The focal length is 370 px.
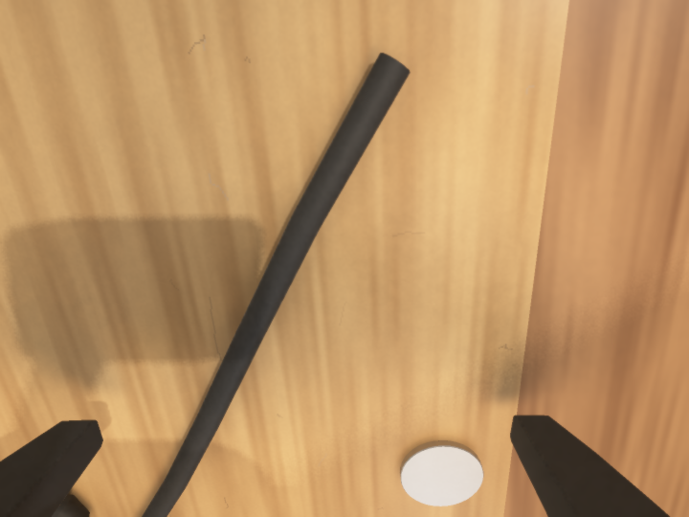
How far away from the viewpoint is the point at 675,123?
0.07m

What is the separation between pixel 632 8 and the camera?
62 millimetres

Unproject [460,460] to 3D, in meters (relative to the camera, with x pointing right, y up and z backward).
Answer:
(0.030, -0.051, -0.095)

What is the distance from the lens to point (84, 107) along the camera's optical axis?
70 millimetres

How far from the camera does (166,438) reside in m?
0.10

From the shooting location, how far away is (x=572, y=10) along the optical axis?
0.205ft

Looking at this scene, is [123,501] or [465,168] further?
[123,501]

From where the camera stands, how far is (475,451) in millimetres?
96

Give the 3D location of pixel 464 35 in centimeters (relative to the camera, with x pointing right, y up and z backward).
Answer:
(2.1, 3.8, -6.4)

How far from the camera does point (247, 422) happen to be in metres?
0.10

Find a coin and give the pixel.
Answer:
(441,473)

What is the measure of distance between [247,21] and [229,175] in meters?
0.03

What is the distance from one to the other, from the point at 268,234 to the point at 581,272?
0.07 meters

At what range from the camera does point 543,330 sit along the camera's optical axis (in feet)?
0.28

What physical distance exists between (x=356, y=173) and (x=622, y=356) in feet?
0.24

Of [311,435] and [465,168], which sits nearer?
[465,168]

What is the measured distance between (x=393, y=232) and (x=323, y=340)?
3.0cm

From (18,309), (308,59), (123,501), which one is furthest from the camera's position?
(123,501)
